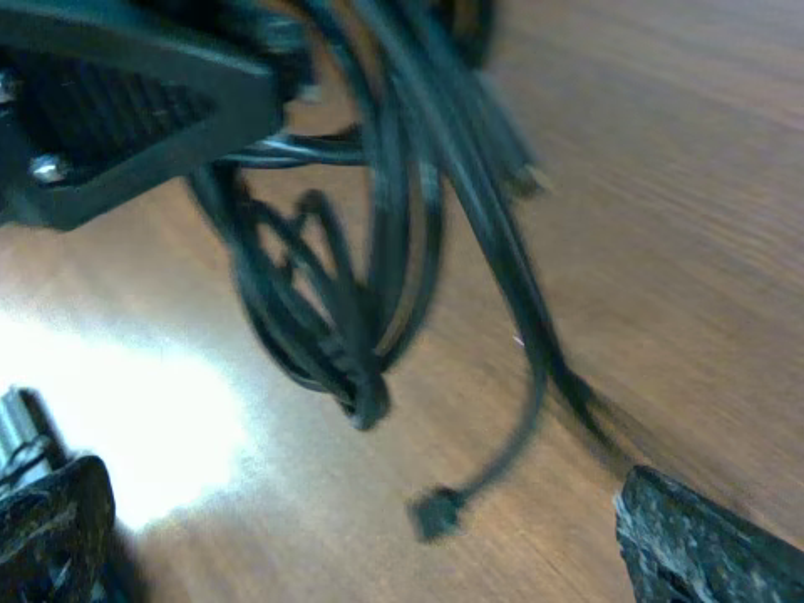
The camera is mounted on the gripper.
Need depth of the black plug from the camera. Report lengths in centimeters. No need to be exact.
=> 37 centimeters.
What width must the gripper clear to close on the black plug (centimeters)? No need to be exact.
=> 4 centimeters.
